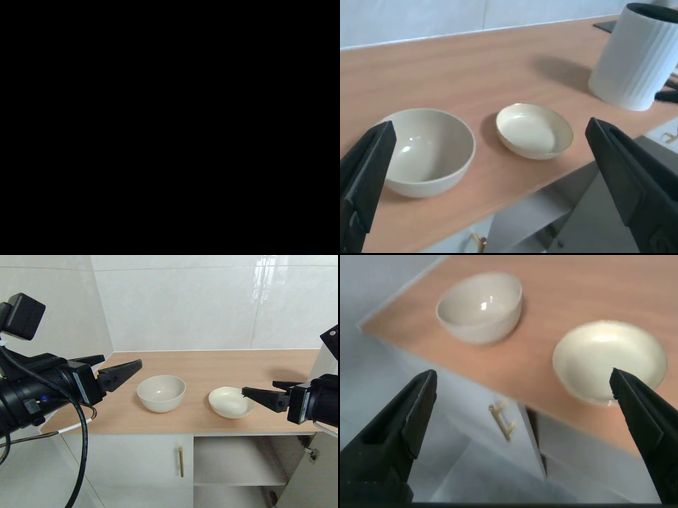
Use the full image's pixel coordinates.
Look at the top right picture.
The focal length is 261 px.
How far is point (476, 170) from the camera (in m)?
0.372
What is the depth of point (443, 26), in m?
0.730
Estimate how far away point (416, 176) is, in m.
0.352
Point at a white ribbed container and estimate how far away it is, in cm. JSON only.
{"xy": [640, 58], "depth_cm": 48.1}
